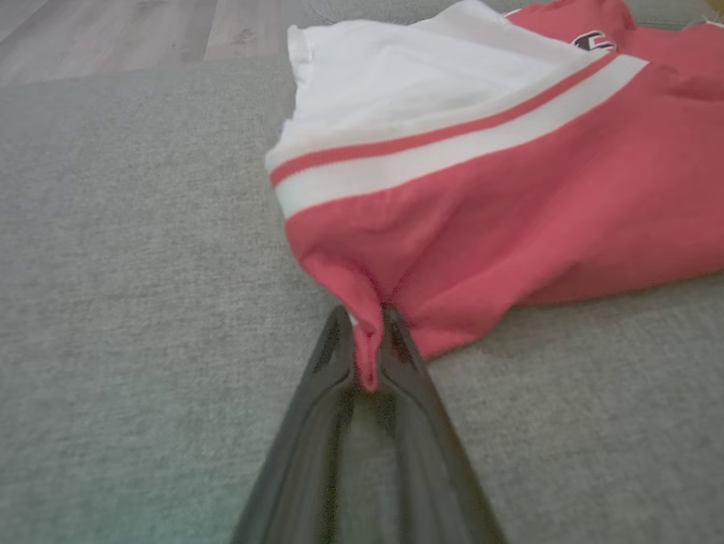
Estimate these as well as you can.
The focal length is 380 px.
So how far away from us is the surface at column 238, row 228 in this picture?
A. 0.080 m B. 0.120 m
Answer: B
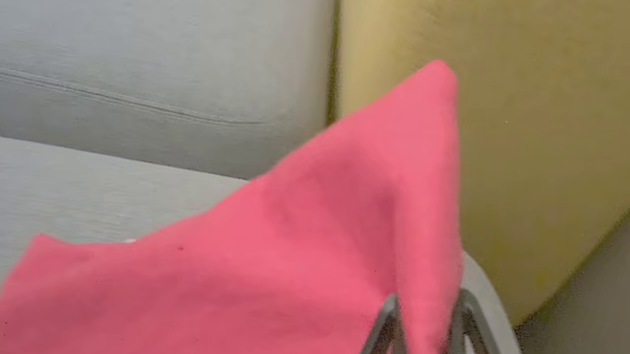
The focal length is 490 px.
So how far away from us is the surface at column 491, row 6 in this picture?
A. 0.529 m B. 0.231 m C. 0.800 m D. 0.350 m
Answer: D
